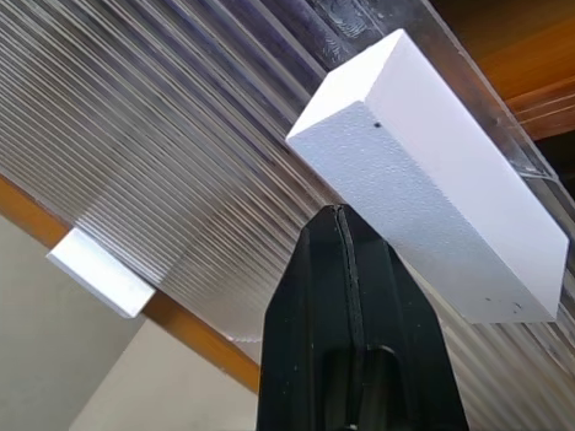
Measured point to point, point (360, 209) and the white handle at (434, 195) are 1.4 centimetres apart.
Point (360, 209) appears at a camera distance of 8.6 centimetres.
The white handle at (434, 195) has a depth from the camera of 7.8 centimetres.
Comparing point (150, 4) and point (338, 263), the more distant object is point (150, 4).
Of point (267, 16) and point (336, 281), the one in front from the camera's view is point (336, 281).
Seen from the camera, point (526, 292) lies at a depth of 8.7 centimetres.
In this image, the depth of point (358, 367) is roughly 7.0 centimetres.
